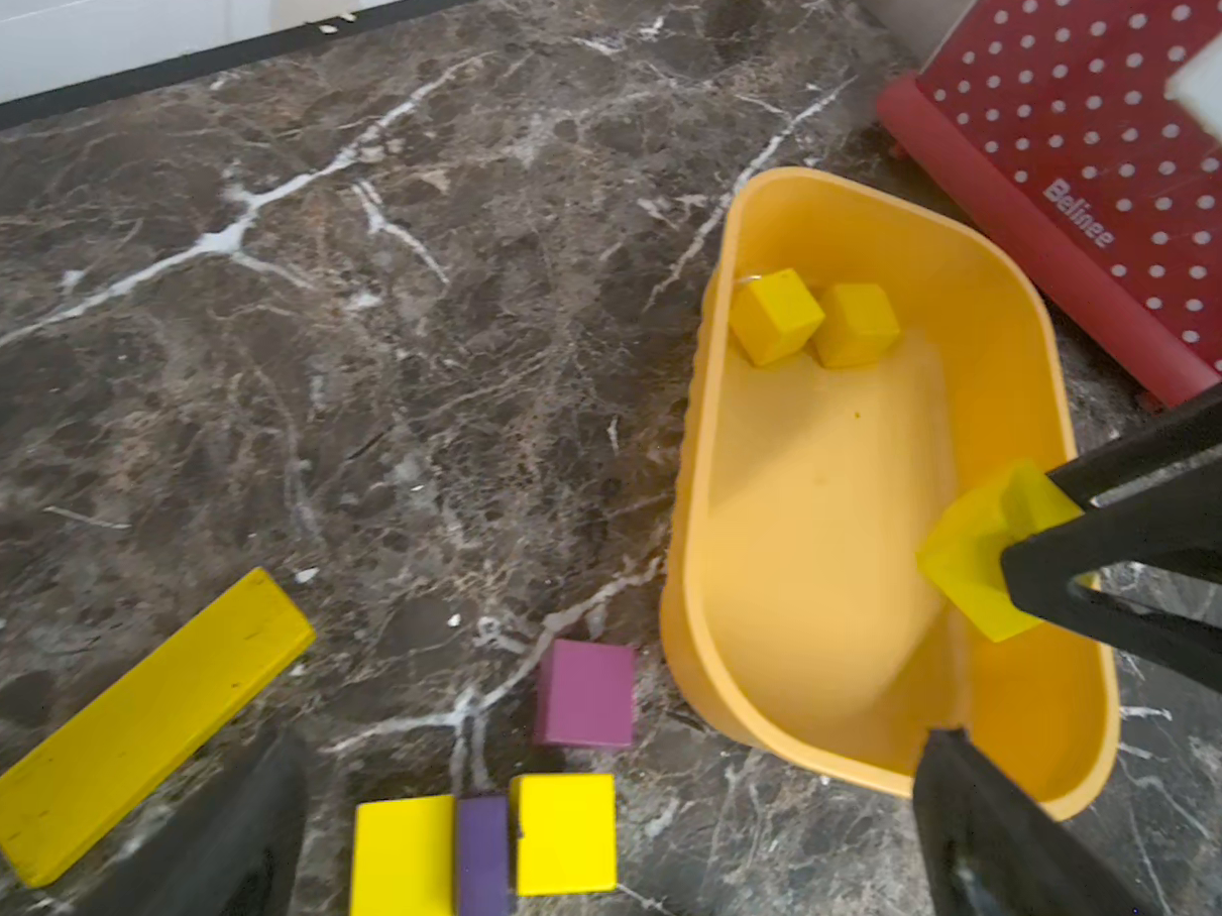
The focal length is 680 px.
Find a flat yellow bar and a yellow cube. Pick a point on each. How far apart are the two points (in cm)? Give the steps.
Flat yellow bar: at (141, 722), depth ~ 20.7 cm
Yellow cube: at (565, 832), depth ~ 21.0 cm
Offset in the image plane ~ 13.4 cm
Depth offset = 21.0 - 20.7 = 0.3 cm
Total distance = sqrt(offset in the image plane**2 + depth offset**2) = sqrt(13.4**2 + 0.3**2) = 13.4 cm
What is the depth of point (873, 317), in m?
0.339
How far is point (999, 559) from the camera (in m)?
0.180
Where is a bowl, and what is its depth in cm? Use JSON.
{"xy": [697, 512], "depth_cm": 23.0}
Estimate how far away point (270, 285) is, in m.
0.301
